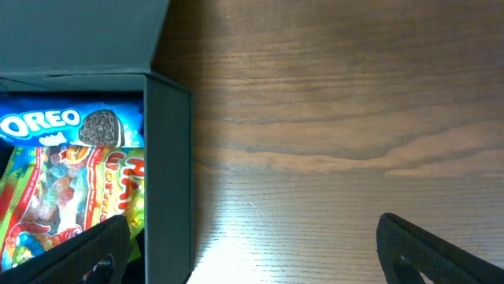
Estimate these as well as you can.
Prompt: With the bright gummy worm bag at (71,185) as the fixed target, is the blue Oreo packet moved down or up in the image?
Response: down

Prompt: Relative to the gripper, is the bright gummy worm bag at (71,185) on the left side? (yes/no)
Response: yes

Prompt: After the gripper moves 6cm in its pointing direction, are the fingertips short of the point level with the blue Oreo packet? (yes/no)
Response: yes

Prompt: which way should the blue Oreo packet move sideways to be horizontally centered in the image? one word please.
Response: right

